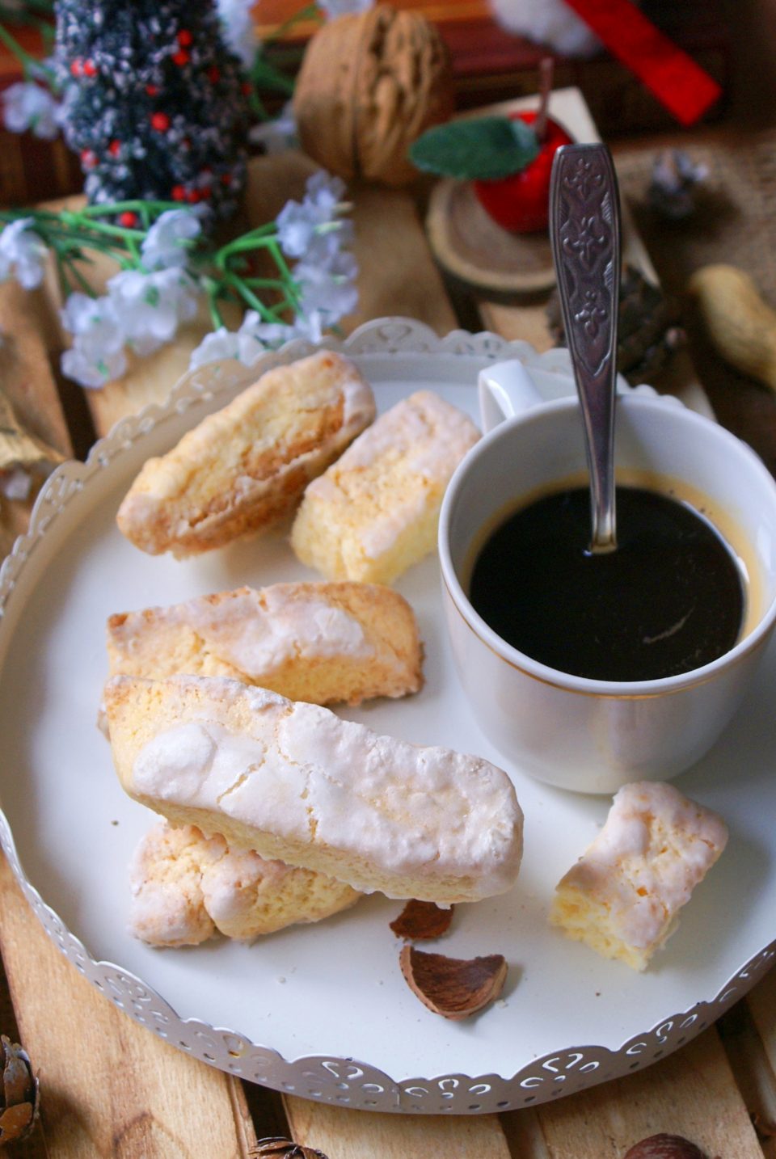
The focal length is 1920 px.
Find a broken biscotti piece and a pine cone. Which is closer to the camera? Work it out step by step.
Broken biscotti piece: at (317, 787), depth ≈ 37.2 cm
Pine cone: at (634, 327), depth ≈ 47.6 cm
Depths: 37.2 < 47.6
Closer to the camera: broken biscotti piece
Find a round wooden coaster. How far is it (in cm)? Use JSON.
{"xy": [485, 245], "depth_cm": 52.1}
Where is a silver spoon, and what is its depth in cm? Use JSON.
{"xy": [592, 309], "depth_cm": 39.7}
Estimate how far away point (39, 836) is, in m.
0.406
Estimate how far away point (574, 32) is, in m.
0.560
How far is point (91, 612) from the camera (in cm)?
43.7
